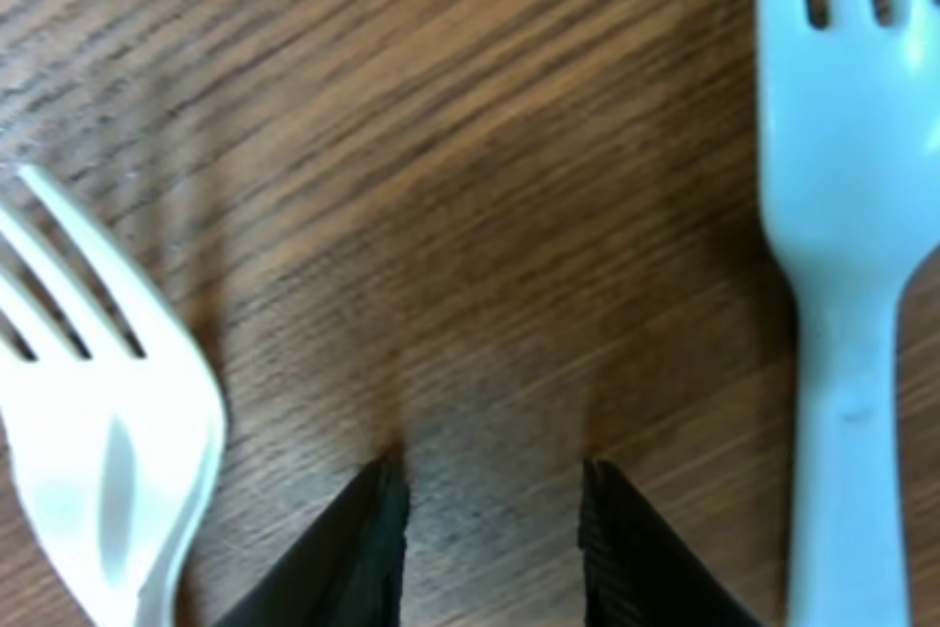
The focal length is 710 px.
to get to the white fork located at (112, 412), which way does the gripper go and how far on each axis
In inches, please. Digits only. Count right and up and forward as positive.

[-1.8, 0.6, -0.1]

